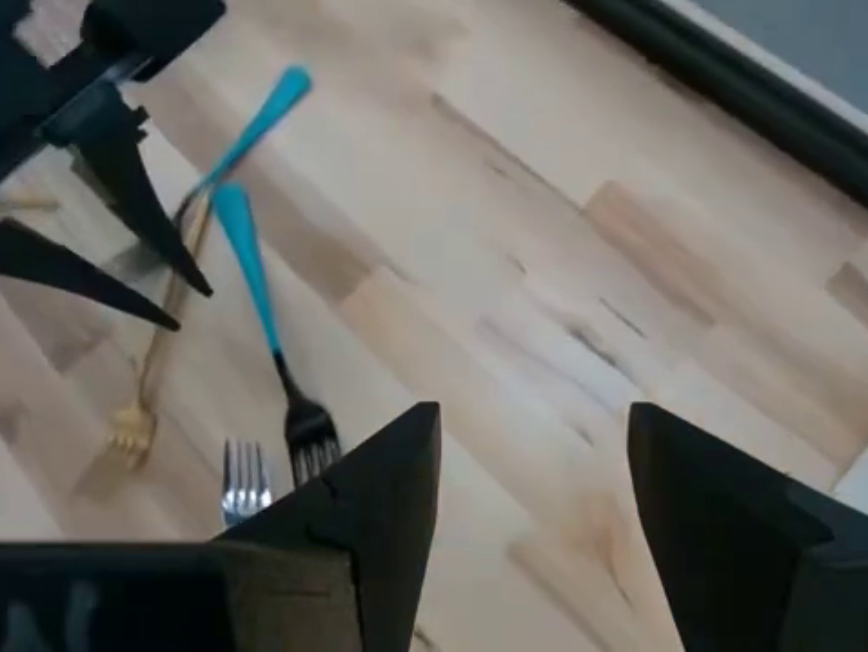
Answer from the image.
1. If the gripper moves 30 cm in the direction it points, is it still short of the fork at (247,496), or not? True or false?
false
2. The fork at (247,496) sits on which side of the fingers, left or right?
left
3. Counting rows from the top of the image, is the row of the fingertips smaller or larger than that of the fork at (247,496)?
smaller
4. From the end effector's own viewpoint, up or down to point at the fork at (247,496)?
down
